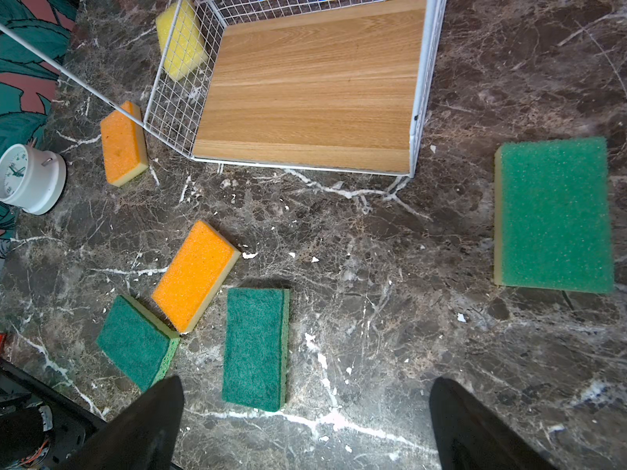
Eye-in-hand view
The real-world distance between point (37, 213) and point (6, 17) is approximately 38.2cm.
The real-world distance between point (16, 297) and point (560, 446) is approximately 79.0cm.
The real-world distance between point (95, 192) and point (410, 441) is approximately 56.7cm.
The camera is separated from point (560, 446) by 20.9cm.
In camera coordinates, point (37, 213) has a depth of 47.0cm.
Measured from the camera, point (289, 229) is 31.6cm away.
The distance from the camera to point (95, 192) is 44.4cm.
